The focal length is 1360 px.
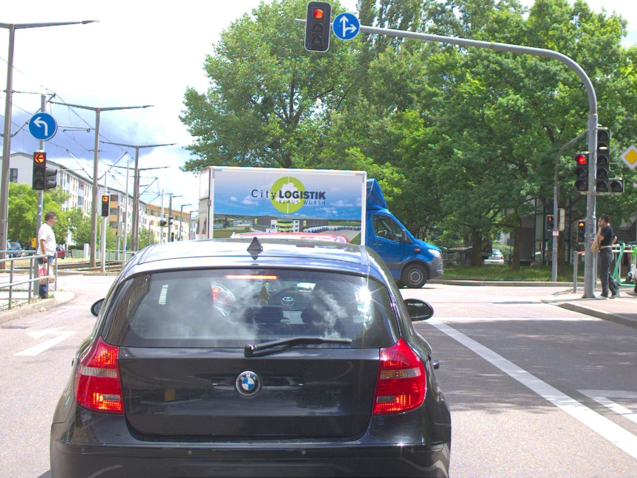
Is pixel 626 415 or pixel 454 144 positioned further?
pixel 454 144

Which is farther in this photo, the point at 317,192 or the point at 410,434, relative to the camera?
the point at 317,192

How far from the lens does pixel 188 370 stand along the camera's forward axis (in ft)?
17.6

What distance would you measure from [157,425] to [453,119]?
61158 mm

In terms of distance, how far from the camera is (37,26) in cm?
5300

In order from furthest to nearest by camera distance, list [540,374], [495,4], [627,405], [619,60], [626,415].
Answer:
[495,4], [619,60], [540,374], [627,405], [626,415]

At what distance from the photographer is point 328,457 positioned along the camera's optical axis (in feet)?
17.4

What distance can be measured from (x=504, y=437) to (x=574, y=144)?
47.5 m

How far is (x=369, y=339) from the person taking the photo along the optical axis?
5834 millimetres

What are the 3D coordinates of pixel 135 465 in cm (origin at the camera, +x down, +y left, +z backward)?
(87, 71, -530)

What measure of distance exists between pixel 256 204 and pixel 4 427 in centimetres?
2768

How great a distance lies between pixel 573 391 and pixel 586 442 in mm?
3195

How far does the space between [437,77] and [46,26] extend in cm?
2257

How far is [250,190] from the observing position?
123ft

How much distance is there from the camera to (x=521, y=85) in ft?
203

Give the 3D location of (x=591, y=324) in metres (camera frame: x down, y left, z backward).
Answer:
(1.38, -4.48, -22.38)

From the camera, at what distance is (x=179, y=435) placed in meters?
5.27

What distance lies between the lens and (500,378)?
1406 cm

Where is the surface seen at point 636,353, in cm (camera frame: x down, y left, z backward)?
(142, -394, -1693)

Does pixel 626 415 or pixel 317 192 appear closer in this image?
pixel 626 415

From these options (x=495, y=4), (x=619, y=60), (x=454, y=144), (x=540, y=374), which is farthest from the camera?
(x=495, y=4)

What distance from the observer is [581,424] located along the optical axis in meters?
10.7

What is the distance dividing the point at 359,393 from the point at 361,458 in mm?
284
